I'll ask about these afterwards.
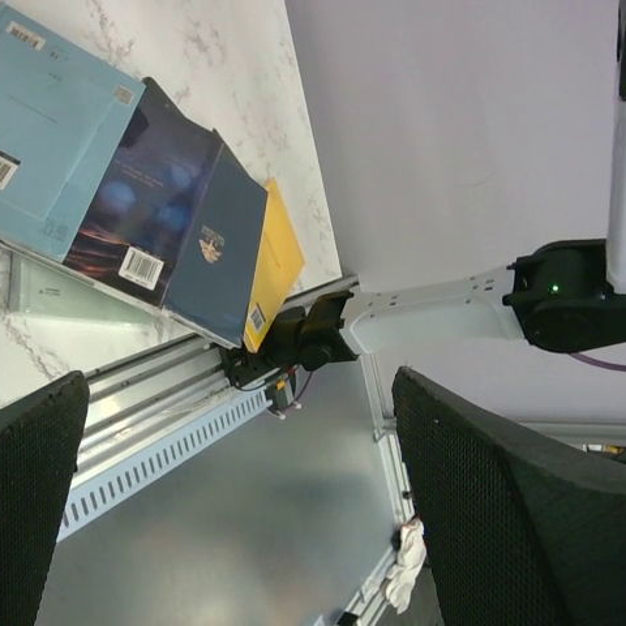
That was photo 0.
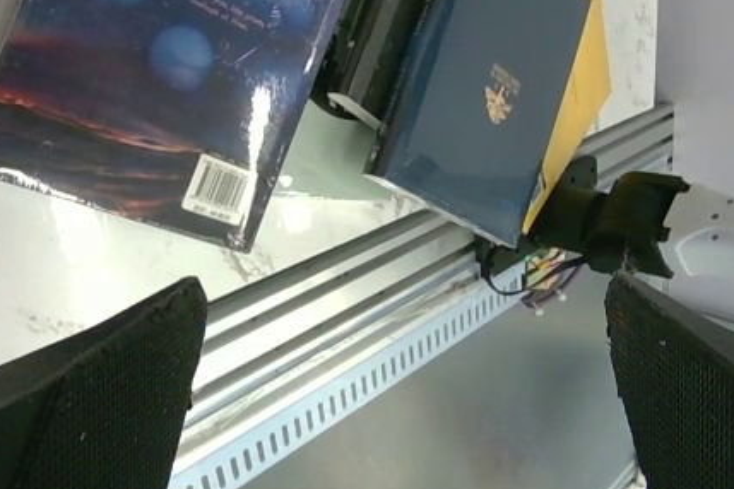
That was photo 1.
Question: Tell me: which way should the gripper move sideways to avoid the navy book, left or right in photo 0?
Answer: Right

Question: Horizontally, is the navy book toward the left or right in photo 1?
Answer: Left

